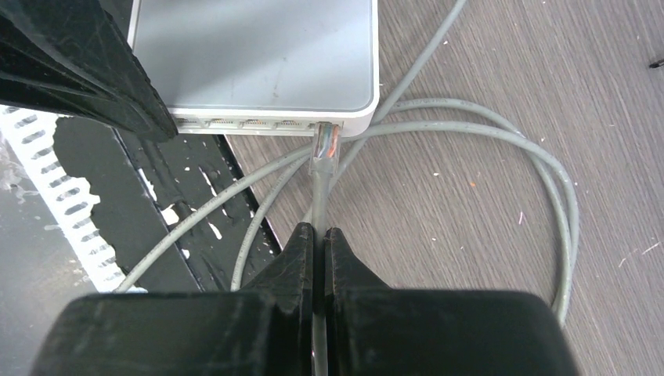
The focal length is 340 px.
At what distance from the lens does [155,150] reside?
236 millimetres

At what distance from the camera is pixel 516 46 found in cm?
24.6

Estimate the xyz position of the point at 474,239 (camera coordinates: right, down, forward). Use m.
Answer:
(0.113, 0.036, 0.261)

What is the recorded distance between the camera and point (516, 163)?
256 mm

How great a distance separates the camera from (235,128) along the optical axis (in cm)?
14.6

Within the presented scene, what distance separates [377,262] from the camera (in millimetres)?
258

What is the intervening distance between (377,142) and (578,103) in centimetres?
15.6

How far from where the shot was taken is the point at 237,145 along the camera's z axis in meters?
0.241

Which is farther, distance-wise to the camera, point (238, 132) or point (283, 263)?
point (238, 132)

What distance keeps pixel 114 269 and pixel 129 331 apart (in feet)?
0.833

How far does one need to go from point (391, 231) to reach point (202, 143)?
15.2 centimetres

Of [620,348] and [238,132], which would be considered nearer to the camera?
[238,132]

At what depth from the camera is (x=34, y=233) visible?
0.236 m

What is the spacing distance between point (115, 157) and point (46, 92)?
13.9cm

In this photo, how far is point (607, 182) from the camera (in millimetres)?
262

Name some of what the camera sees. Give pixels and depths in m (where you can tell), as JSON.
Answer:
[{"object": "end port", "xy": [326, 124], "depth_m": 0.139}, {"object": "plug", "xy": [323, 145], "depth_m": 0.138}, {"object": "grey cable", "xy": [317, 200]}]

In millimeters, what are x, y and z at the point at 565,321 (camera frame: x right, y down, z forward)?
(192, 104, 271)

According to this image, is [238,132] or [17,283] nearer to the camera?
[238,132]
